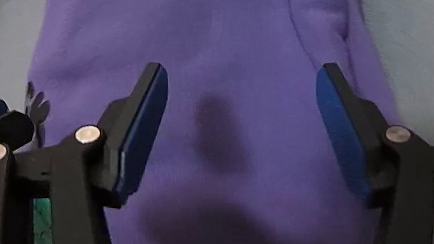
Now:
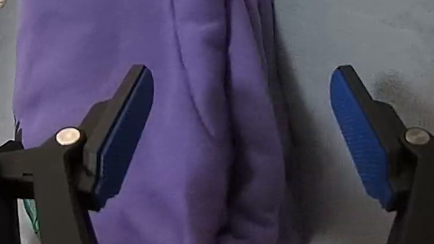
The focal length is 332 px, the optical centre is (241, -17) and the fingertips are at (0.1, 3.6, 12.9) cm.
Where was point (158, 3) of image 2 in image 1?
out of view
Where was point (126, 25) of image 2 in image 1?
[223, 3]
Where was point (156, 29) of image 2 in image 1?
[264, 13]
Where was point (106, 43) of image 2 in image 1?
[194, 20]
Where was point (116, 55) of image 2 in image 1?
[207, 34]
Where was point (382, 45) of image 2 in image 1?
out of view
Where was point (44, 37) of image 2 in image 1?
[97, 0]
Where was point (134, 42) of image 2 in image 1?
[233, 23]
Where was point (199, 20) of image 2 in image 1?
[326, 8]
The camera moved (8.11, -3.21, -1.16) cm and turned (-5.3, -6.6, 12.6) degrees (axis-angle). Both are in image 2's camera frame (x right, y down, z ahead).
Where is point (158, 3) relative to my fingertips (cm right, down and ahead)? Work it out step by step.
Same point in image 1: out of view, so can't triangulate
Depth by eye ≈ 17.6 cm
Right of the camera = (x − centre x) × depth / focal length = (158 − 241) × 17.6 / 332 = -4.4 cm
Down from the camera = (y − centre y) × depth / focal length = (3 − (-17)) × 17.6 / 332 = 1.1 cm
From the fingertips = (right, down, depth) − fingertips = (-4.4, 1.1, 17.6) − (0.1, 3.6, 12.9) = (-4.5, -2.5, 4.7) cm
Between the fingers? no
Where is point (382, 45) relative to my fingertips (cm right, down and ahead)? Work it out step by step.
Same point in image 1: out of view, so can't triangulate
Depth by eye ≈ 15.5 cm
Right of the camera ≈ 7.1 cm
Down from the camera ≈ 3.1 cm
From the fingertips = (right, down, depth) − fingertips = (7.1, 3.1, 15.5) − (0.1, 3.6, 12.9) = (7.0, -0.5, 2.6) cm
Between the fingers? no
